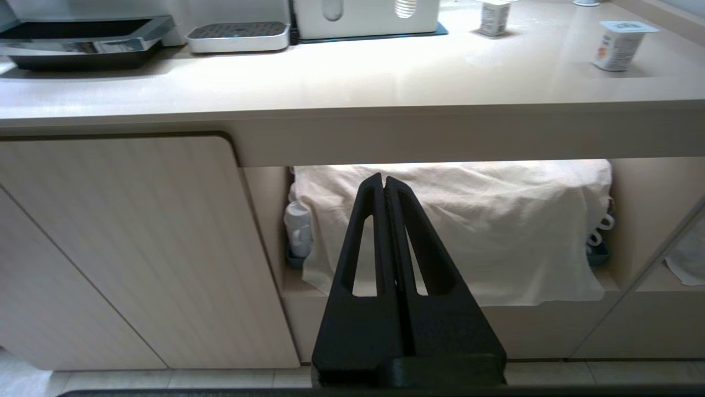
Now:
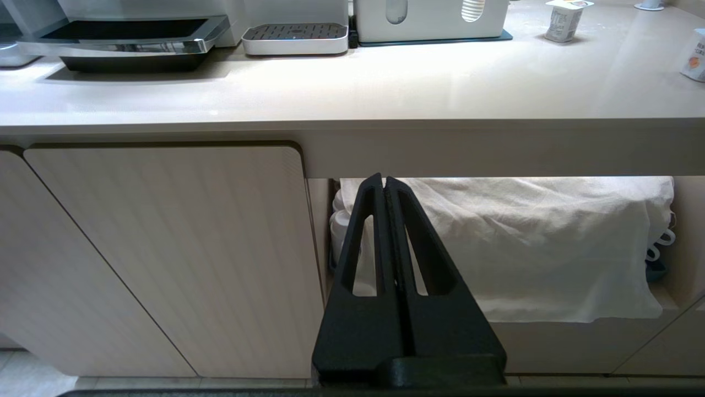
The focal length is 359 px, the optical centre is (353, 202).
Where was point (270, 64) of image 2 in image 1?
[212, 61]
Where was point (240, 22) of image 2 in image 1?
[187, 22]
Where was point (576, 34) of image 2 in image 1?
[507, 28]
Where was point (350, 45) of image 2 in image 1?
[291, 42]
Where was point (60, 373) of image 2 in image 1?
[35, 368]
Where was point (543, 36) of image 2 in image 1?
[477, 31]
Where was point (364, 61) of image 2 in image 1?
[305, 56]
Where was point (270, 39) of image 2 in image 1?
[212, 38]
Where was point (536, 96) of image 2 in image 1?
[452, 85]
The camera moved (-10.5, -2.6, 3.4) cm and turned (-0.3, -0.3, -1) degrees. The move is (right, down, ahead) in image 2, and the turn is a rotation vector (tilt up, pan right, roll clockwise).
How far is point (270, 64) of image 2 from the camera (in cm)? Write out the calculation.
Same point in image 1: (212, 61)
Lens distortion: small
With the camera's turn undone = (212, 61) rotated by (0.3, 0.3, 1) degrees = (216, 57)
Shift in x = 216 - 270 = -54 px
Pixels from centre = 216 - 353 = -137 px
Depth = (focal length × move right - pixels from centre × move ahead) / shift = (359 × (-10.5) - (-137) × 3.4) / (-54) = (-3769.5 - (-465.8)) / (-54) = -3303.7 / (-54) = 61.2 cm
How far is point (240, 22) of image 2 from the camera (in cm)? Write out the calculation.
Same point in image 1: (187, 22)
Lens distortion: small
With the camera's turn undone = (187, 22) rotated by (0.3, 0.3, 1) degrees = (192, 17)
Shift in x = 192 - 240 = -48 px
Pixels from centre = 192 - 353 = -161 px
Depth = (focal length × move right - pixels from centre × move ahead) / shift = (359 × (-10.5) - (-161) × 3.4) / (-48) = (-3769.5 - (-547.4)) / (-48) = -3222.1 / (-48) = 67.1 cm
